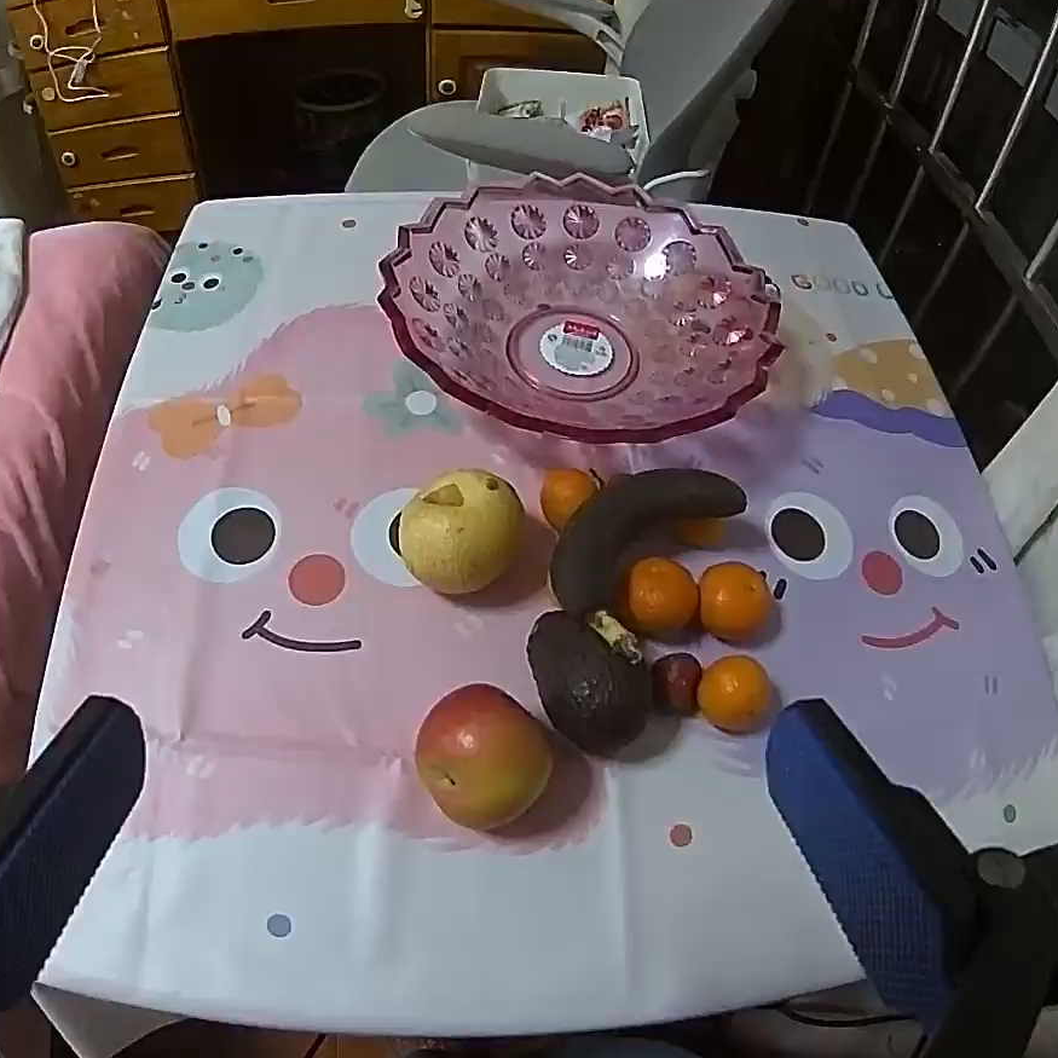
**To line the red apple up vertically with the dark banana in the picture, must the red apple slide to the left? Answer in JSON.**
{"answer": "no"}

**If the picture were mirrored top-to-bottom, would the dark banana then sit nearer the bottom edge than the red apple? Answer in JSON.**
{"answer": "yes"}

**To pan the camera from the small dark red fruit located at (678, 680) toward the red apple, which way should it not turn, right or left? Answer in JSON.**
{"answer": "right"}

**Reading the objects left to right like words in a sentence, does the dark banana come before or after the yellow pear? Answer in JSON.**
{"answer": "after"}

